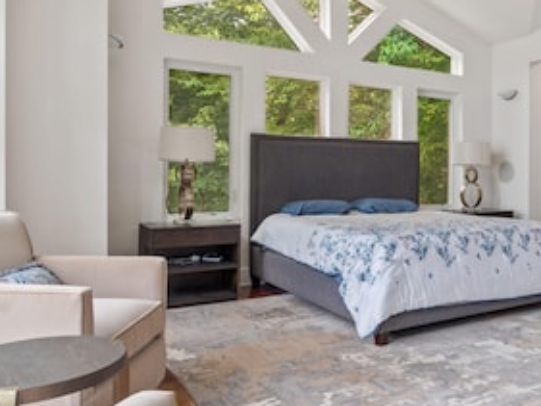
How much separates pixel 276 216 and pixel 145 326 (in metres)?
2.56

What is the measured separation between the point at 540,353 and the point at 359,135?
335cm

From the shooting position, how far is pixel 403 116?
6.12 m

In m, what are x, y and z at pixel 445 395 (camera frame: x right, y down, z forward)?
(0.82, 0.89, 2.60)

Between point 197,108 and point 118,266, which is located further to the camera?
point 197,108

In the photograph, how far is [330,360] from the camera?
10.4 feet

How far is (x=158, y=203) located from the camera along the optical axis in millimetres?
5170

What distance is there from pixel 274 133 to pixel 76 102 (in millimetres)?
1882

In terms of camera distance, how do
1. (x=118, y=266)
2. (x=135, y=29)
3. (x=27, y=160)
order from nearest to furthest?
(x=118, y=266) < (x=27, y=160) < (x=135, y=29)

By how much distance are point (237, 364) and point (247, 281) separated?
218 centimetres

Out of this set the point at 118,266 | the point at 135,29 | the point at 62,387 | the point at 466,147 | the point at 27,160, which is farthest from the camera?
the point at 466,147

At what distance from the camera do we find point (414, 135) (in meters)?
6.16

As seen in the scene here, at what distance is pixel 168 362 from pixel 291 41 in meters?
3.42

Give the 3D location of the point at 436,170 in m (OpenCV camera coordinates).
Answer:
(1.96, -0.39, 6.50)

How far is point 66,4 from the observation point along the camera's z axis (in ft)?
13.6

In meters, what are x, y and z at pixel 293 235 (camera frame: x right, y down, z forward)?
(0.21, 0.25, 4.48)

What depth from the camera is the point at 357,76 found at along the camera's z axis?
5.82 metres

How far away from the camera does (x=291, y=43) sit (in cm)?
560

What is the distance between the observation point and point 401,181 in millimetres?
5879

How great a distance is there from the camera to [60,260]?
9.91 feet

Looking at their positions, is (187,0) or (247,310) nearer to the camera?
(247,310)

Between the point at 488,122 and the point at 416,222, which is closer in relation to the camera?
the point at 416,222

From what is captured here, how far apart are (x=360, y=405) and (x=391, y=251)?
112 cm
